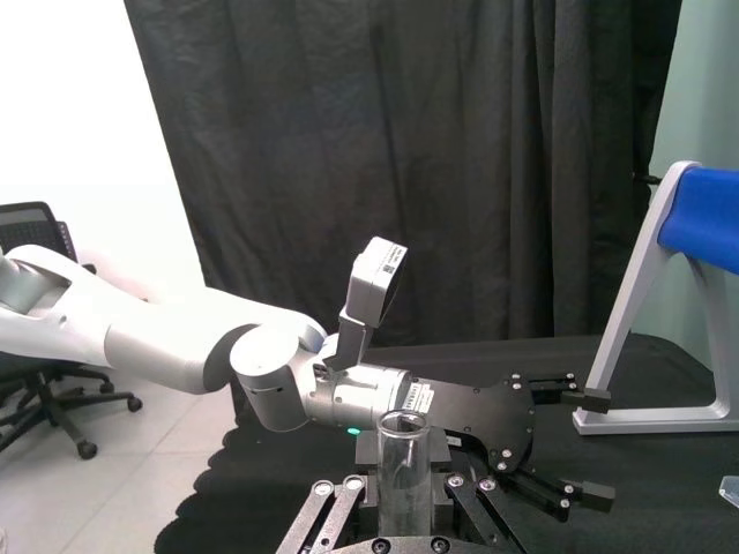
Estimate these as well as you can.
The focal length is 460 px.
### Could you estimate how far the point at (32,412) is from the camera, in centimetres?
188.1 cm.

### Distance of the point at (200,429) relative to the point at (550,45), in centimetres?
175.6 cm.

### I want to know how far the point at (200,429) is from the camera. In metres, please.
1.819 m.

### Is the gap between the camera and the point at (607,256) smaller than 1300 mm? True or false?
True.

